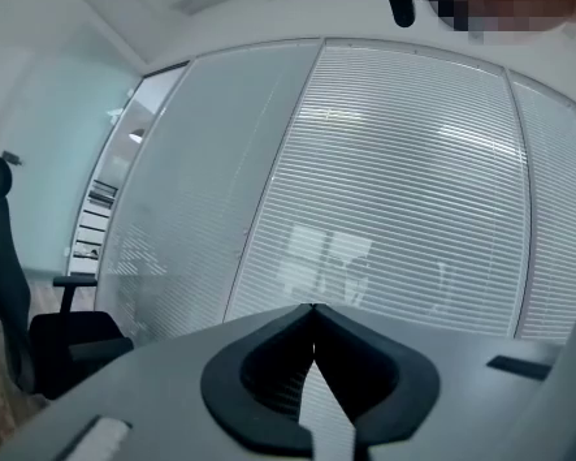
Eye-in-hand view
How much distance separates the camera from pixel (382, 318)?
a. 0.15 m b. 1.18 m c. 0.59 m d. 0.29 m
c.
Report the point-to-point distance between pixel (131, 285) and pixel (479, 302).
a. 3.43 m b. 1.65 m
b.
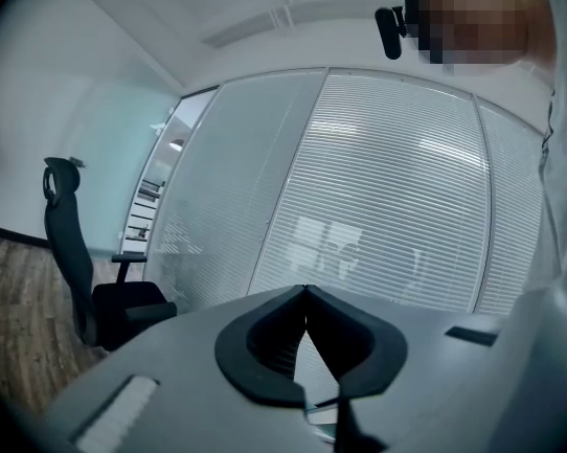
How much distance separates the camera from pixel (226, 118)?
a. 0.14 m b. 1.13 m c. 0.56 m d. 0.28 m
b.
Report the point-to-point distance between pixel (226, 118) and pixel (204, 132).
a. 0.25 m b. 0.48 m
a.
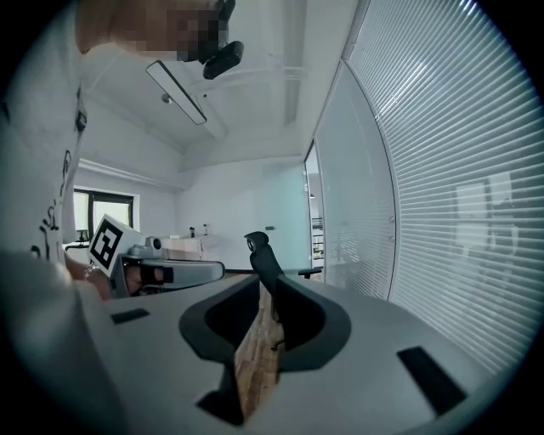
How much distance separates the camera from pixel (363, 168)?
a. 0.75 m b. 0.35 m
a.
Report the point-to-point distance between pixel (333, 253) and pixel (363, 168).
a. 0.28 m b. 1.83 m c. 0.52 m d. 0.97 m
d.
